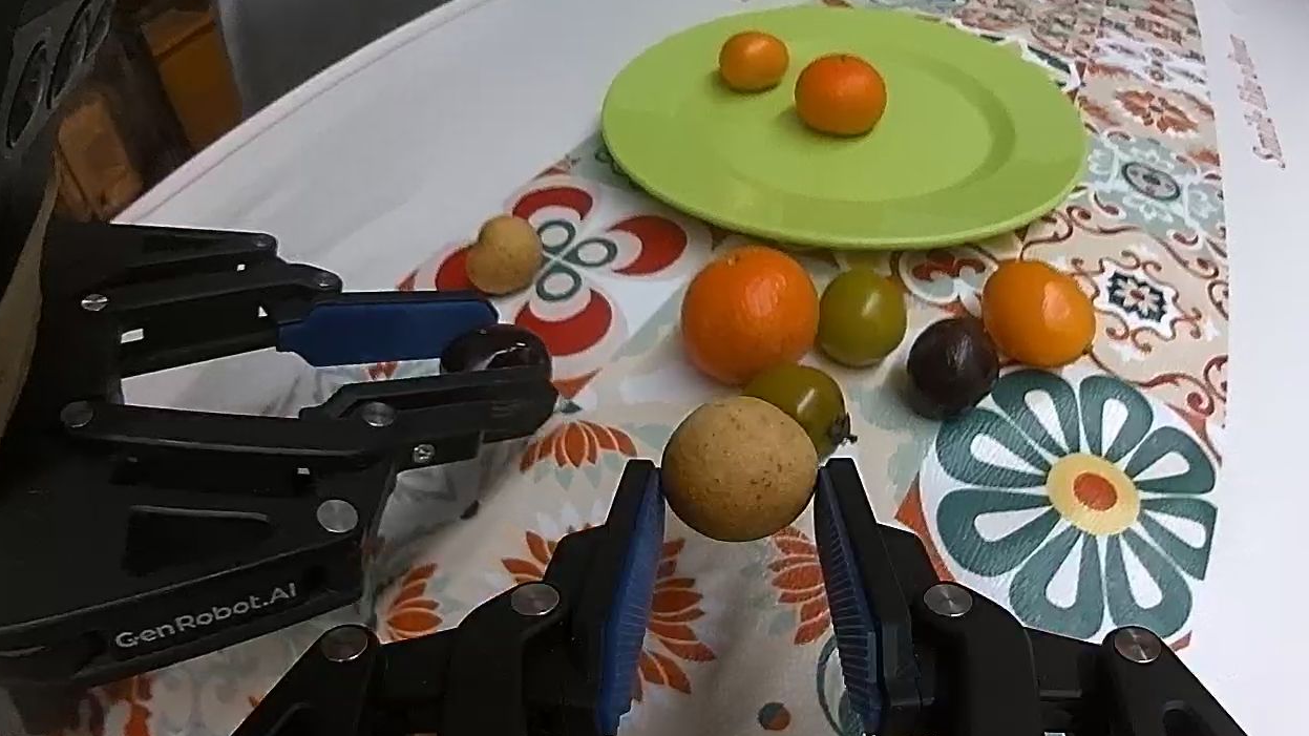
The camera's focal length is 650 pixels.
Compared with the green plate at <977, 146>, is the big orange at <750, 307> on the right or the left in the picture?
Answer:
left
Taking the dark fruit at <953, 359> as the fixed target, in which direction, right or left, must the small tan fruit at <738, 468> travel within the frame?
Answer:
right
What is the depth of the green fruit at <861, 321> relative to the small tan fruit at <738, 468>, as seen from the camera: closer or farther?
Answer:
farther
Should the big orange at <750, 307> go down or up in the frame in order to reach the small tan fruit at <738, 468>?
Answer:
down
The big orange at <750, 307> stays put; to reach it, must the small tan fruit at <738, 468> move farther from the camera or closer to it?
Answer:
farther
